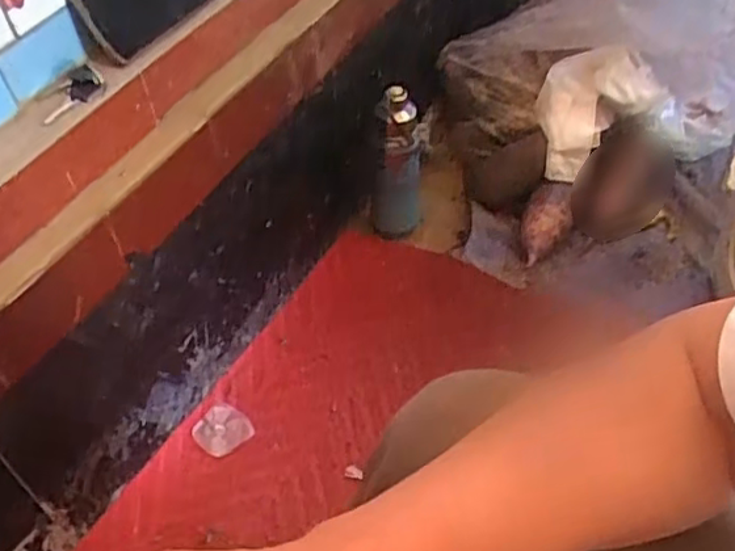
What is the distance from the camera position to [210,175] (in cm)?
83.4

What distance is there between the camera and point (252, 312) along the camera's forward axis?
1.008 m

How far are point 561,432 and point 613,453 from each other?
25 millimetres

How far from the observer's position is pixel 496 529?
0.324 m

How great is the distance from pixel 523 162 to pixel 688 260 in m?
0.280

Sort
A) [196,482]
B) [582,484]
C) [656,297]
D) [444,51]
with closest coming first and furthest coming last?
[582,484], [196,482], [656,297], [444,51]

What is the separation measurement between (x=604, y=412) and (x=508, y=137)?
2.812ft

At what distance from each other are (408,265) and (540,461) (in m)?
0.754

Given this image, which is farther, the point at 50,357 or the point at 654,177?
the point at 654,177

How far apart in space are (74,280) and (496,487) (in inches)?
19.35

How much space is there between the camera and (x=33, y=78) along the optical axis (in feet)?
2.091

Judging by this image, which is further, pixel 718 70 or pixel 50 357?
pixel 718 70

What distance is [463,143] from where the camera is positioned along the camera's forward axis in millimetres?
1179

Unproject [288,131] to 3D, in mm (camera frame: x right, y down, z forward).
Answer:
(-92, -167, 903)

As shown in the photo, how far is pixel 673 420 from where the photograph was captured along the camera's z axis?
1.163ft

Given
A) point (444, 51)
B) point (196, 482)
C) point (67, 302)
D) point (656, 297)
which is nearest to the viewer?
point (67, 302)

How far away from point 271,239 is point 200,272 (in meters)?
0.183

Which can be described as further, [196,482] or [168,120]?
[196,482]

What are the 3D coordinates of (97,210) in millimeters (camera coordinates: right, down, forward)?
(-225, -54, 648)

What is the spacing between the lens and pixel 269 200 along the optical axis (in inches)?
38.37

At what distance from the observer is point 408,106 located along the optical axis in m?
1.002

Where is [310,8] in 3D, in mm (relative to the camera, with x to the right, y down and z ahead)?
(-62, -290, 843)

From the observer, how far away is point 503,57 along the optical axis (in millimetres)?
1111
